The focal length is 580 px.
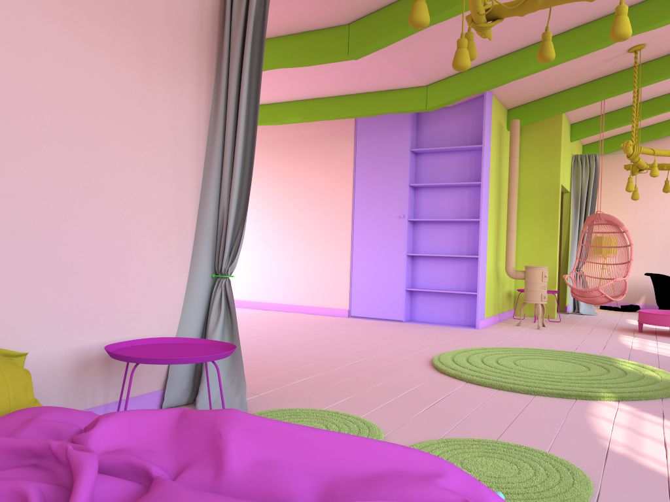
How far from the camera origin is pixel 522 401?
374cm

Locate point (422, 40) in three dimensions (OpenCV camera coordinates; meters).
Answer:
(0.86, -2.13, 5.70)

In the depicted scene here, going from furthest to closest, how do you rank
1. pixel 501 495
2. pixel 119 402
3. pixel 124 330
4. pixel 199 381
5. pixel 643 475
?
pixel 199 381 → pixel 124 330 → pixel 119 402 → pixel 643 475 → pixel 501 495

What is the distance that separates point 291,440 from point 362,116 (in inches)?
250

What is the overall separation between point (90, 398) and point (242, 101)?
1.84 metres

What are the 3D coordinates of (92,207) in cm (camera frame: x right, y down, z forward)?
(-119, -25, 285)

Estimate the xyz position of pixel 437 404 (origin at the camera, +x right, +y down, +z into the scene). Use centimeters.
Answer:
(63, 91, 359)

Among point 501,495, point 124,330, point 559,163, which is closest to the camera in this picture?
point 501,495

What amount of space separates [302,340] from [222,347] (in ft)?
10.2

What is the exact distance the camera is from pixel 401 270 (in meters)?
7.84

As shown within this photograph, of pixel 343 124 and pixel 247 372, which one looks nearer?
pixel 247 372

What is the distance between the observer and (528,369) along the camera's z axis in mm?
4542

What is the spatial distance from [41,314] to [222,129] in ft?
4.99

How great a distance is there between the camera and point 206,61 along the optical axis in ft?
11.6

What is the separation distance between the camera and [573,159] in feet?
33.5

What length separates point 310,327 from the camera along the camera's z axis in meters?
7.06

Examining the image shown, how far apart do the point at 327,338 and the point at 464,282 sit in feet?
7.91

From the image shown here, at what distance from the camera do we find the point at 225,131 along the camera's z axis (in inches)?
140

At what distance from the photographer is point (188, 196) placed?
3.44m

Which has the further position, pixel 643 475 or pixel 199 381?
pixel 199 381

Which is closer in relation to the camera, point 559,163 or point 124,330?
point 124,330

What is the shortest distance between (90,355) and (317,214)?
5.83m

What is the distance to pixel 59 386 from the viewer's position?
2.72m
